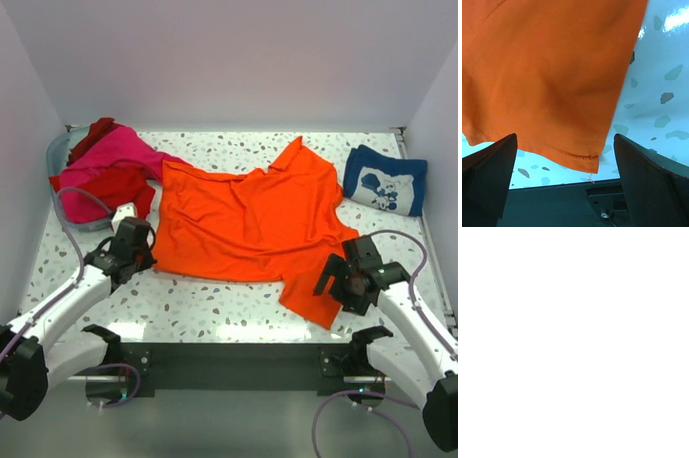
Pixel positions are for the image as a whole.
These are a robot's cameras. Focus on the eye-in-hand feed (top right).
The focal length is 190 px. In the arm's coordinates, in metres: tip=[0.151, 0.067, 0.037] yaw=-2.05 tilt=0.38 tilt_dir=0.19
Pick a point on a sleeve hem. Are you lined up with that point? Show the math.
Sleeve hem: pixel (554, 149)
Going straight down, the gripper lands at: (573, 118)
Gap right in the picture ≈ -0.019 m
Gap up in the picture ≈ -0.040 m
Picture right, in the arm's axes = (cos(yaw), sin(yaw)) = (cos(-2.05), sin(-2.05)) = (-0.461, -0.887)
Picture up, in the arm's axes = (-sin(yaw), cos(yaw)) = (0.887, -0.461)
Move = gap right · picture right + gap up · picture up = -0.019 · (-0.461, -0.887) + (-0.040) · (0.887, -0.461) = (-0.027, 0.035) m
Target = tip + move = (0.151, 0.067) + (-0.027, 0.035) = (0.124, 0.102) m
Distance to move = √((-0.027)² + 0.035²) = 0.044 m
Lined up (within 0.02 m)? 0.044 ≥ 0.02, so no
